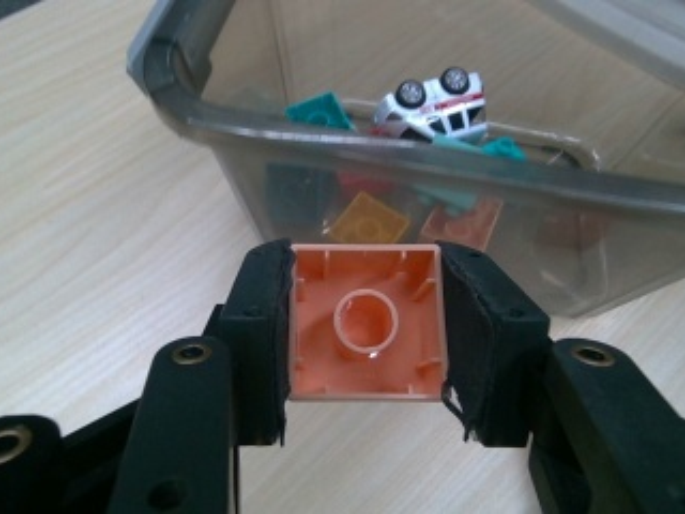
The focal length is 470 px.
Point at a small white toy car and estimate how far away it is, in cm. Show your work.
Position in the image: (435, 108)
Endpoints: (382, 101), (485, 105)
Size in the image = sqrt((485 - 382)^2 + (105 - 101)^2) = 103 px
True size ≈ 6.0 cm
Distance = focal length * true size / size in the image = 470 * 6.0 / 103 = 27.4 cm
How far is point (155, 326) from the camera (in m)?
0.249
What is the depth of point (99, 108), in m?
0.322
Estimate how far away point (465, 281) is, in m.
0.087
